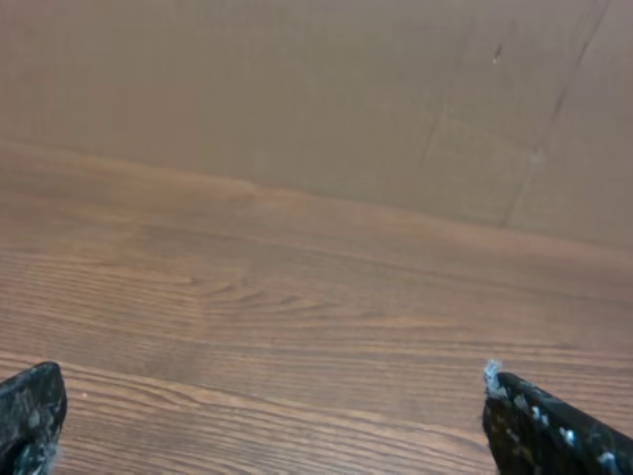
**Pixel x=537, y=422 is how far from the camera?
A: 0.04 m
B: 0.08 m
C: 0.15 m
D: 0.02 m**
B

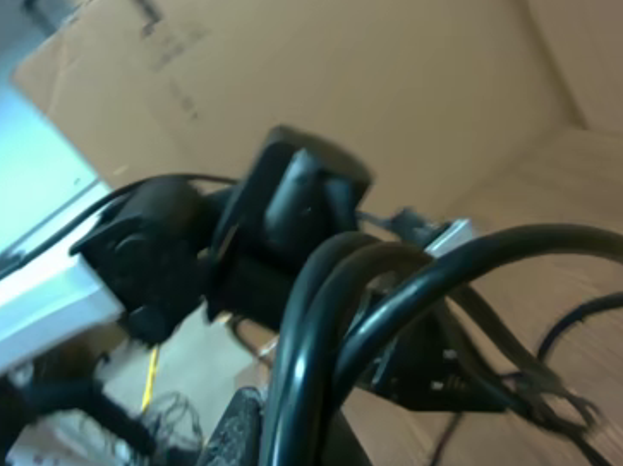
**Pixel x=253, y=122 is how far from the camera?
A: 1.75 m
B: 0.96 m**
B

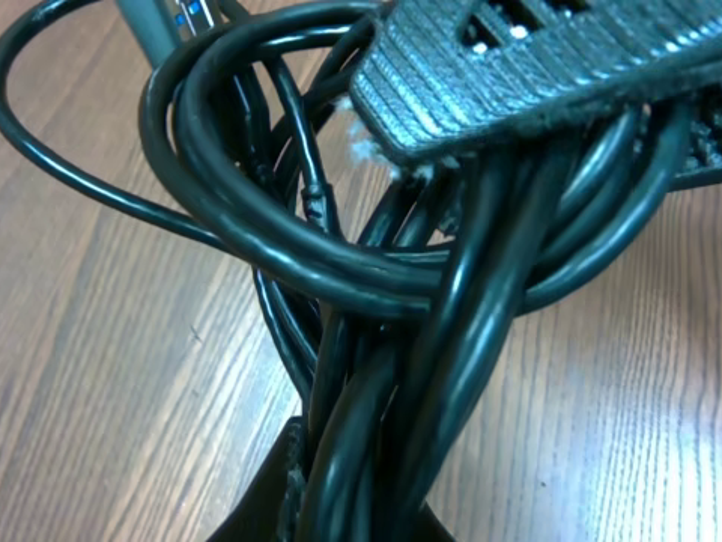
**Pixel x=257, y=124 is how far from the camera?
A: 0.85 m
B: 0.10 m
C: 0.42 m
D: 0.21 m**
B

